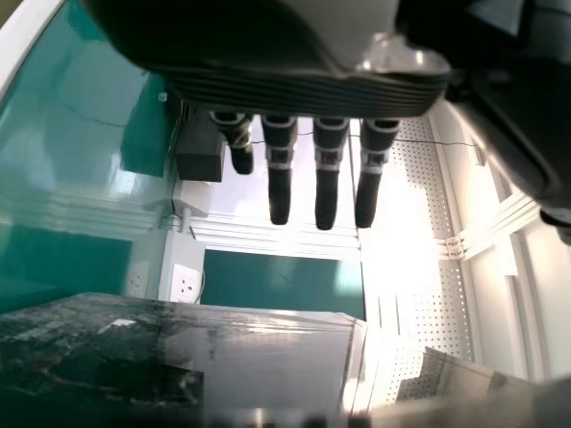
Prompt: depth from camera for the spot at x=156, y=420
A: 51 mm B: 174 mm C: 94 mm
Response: C

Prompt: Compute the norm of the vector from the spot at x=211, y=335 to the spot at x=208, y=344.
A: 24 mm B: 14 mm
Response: A

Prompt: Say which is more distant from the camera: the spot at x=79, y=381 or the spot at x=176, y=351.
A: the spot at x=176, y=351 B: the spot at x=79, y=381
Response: A

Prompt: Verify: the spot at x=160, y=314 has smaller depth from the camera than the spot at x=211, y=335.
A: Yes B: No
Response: B

